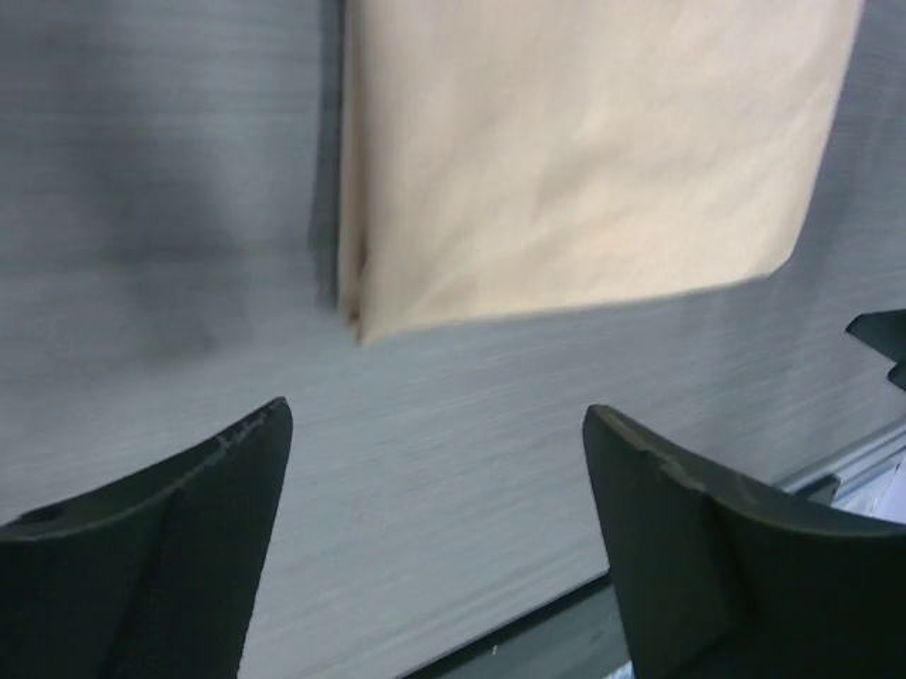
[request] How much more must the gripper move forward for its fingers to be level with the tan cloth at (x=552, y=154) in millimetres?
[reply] 83
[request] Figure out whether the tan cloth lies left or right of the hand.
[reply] right
